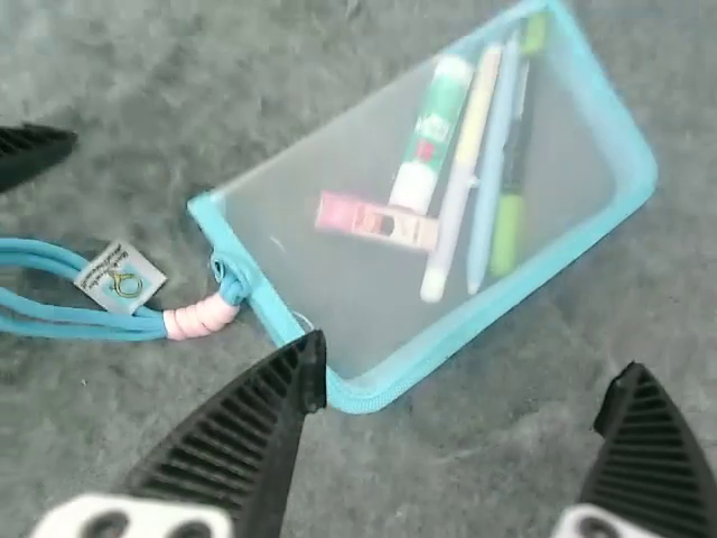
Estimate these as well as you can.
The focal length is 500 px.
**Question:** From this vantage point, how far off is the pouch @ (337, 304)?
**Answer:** Around 24.8 centimeters.

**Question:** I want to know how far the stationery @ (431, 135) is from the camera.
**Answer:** Around 26.5 centimeters.

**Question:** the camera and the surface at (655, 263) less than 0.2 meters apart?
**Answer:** No.

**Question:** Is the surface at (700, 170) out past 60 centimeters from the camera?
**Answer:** No.

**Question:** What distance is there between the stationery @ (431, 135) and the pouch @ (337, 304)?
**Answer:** Around 10.2 centimeters.

